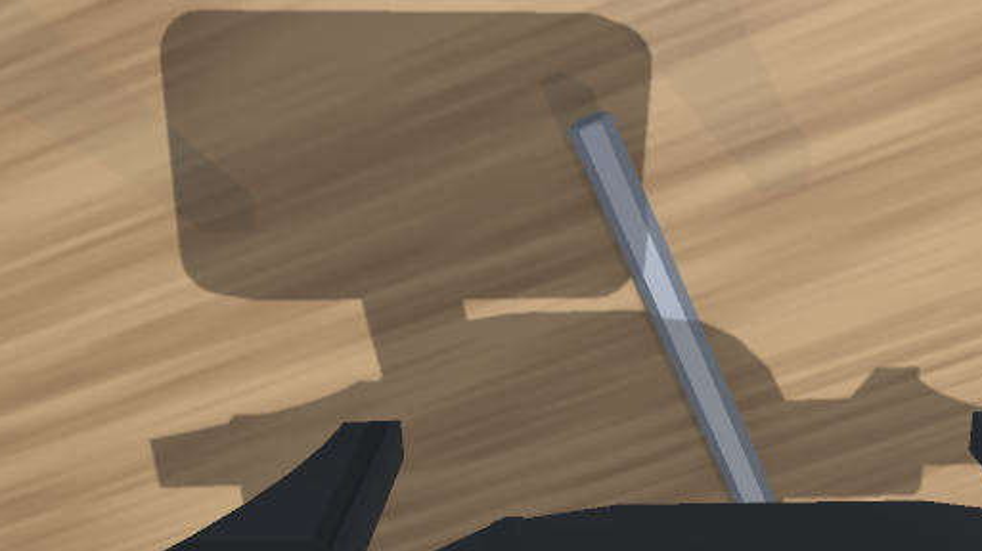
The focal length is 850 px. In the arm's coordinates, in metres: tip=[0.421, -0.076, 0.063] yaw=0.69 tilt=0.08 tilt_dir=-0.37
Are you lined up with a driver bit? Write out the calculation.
Driver bit: at (669, 305)
Spot straight below the gripper: (665, 345)
Error right in the picture ≈ -0.001 m
Error up in the picture ≈ 0.010 m
Picture right, in the arm's axes = (cos(yaw), sin(yaw)) = (cos(0.69), sin(0.69)) = (0.771, 0.637)
Picture up, in the arm's axes = (-sin(yaw), cos(yaw)) = (-0.637, 0.771)
Move = error right × picture right + error up × picture up = -0.001 × (0.771, 0.637) + 0.010 × (-0.637, 0.771) = (-0.007, 0.007) m
Target = tip + move = (0.421, -0.076) + (-0.007, 0.007) = (0.414, -0.069) m
Distance to move = √((-0.007)² + 0.007²) = 0.010 m
Lined up (within 0.02 m)? 0.010 < 0.02, so yes
